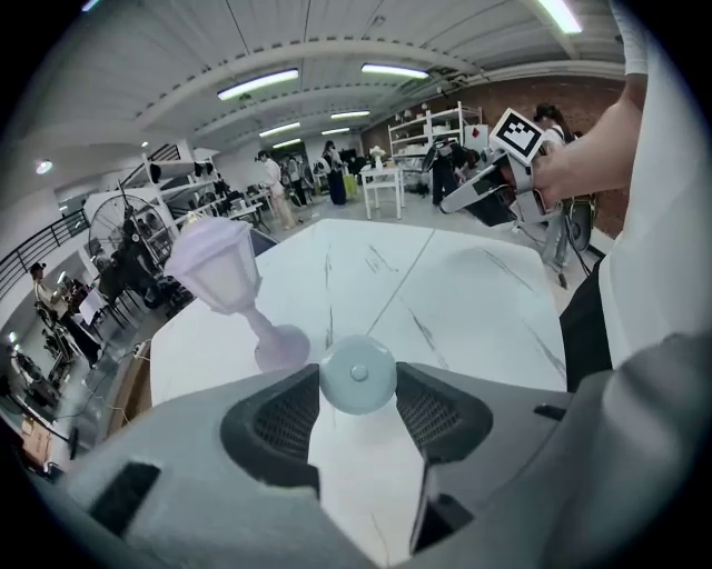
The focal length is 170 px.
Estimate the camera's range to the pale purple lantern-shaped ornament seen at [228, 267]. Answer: Roughly 10.5 centimeters
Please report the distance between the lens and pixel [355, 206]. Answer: Roughly 359.8 centimeters
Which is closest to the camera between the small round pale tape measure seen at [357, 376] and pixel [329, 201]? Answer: The small round pale tape measure seen at [357, 376]
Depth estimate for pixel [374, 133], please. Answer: Roughly 415.1 centimeters
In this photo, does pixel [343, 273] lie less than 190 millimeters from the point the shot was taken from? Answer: No
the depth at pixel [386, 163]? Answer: Roughly 237.9 centimeters
